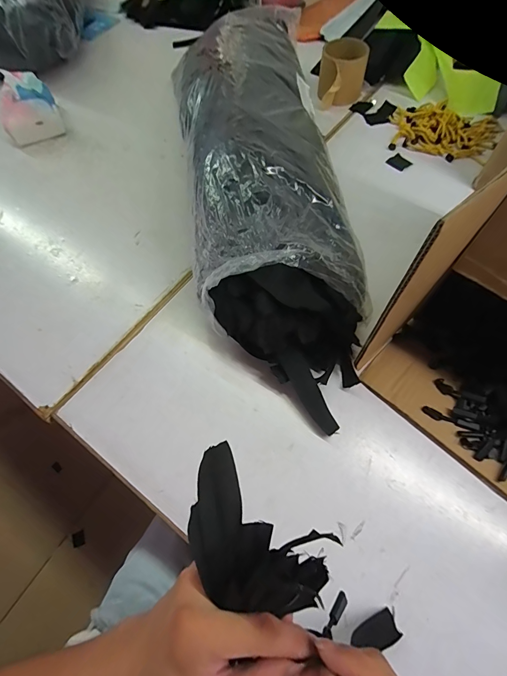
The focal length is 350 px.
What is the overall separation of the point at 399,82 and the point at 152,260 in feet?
2.03

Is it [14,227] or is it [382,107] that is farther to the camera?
[382,107]

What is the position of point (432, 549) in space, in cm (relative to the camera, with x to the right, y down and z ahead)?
(17.8, 21.1, 34.7)

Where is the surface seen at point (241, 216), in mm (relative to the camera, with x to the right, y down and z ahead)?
(-13, -128, 368)

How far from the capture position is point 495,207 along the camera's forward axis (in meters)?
0.29

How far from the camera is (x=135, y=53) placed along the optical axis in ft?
2.73

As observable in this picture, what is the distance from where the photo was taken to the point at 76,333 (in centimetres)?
47.2

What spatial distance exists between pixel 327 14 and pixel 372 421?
0.97 meters

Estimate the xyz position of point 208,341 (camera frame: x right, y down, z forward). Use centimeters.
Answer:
(-5.8, 0.5, 45.1)

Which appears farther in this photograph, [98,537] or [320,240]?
[98,537]

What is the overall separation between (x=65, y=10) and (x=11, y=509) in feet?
4.47

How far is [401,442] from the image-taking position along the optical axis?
1.297 feet

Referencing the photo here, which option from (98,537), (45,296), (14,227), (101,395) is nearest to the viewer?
(101,395)

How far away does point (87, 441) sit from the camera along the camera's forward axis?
40.2 centimetres

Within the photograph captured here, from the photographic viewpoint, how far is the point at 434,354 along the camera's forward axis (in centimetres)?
43.3

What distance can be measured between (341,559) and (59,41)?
1021mm

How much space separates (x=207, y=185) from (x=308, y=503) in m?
0.37

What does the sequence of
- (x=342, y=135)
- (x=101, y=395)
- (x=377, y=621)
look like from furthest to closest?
(x=342, y=135) > (x=101, y=395) > (x=377, y=621)

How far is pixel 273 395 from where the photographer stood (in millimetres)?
424

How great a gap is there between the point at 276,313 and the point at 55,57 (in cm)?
81.2

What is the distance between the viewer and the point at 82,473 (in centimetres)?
112.8

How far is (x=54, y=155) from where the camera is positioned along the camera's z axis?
0.66 meters

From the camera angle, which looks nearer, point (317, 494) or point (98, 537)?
point (317, 494)
